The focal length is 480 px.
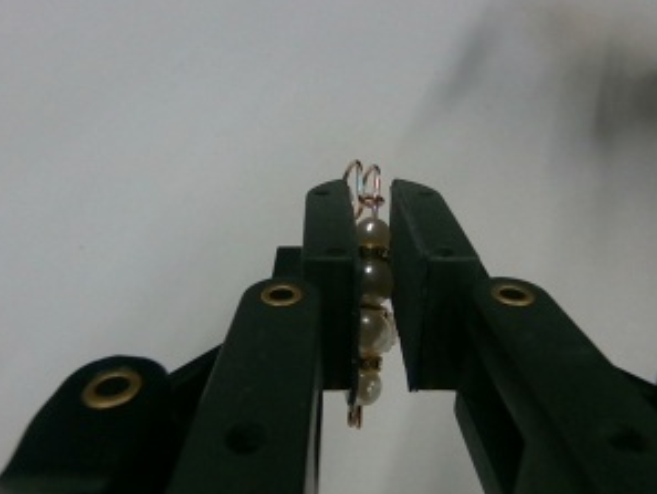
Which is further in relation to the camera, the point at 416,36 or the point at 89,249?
the point at 416,36

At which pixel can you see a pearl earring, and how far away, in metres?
(372, 278), 0.099 metres

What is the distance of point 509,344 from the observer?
6.5cm

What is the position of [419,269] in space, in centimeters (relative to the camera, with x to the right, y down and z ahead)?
(1.6, 0.4, 8.4)

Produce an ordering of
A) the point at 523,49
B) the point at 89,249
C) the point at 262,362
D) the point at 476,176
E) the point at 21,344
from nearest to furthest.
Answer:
1. the point at 262,362
2. the point at 21,344
3. the point at 89,249
4. the point at 476,176
5. the point at 523,49

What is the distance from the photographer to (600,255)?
209mm

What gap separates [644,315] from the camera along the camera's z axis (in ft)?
0.635

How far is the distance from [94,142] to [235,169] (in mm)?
69

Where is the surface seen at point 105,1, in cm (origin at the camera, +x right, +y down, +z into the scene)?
(-13.6, -15.0, 29.2)

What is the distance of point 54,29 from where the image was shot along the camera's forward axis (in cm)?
27.3

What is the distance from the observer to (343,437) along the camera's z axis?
6.30 inches

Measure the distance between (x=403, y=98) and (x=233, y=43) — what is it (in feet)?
0.342

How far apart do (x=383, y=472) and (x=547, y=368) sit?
0.111m

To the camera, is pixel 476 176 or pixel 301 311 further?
pixel 476 176

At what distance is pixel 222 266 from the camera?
0.194 metres

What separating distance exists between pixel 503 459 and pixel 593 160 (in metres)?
0.220

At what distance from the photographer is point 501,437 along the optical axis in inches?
2.73

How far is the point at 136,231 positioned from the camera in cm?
20.1
